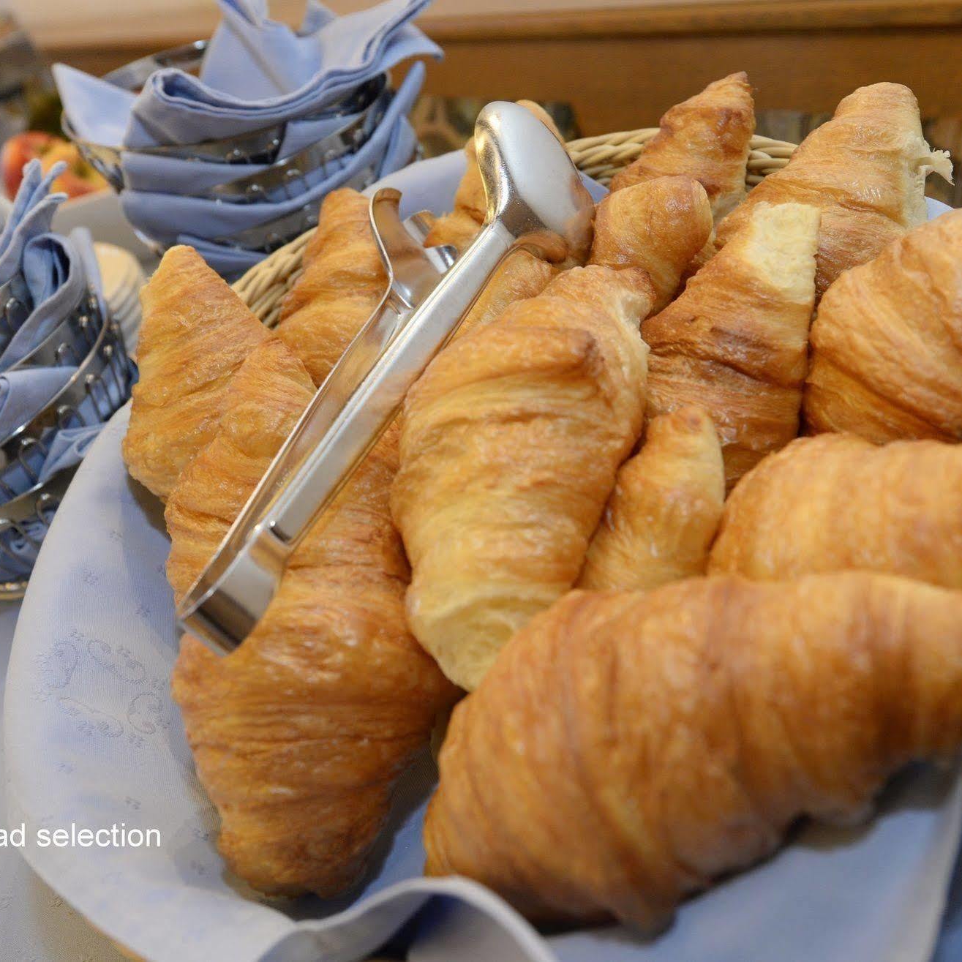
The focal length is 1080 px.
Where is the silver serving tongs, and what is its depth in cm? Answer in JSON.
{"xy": [388, 364], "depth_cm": 32.8}
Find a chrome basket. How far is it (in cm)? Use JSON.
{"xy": [242, 143], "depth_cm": 51.2}
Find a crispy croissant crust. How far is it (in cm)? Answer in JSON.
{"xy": [696, 731], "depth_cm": 24.3}
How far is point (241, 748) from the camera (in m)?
0.311
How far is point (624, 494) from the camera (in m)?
0.313
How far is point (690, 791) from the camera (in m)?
0.244
